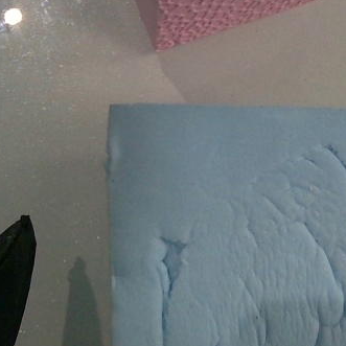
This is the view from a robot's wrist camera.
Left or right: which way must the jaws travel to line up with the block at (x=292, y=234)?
Right!
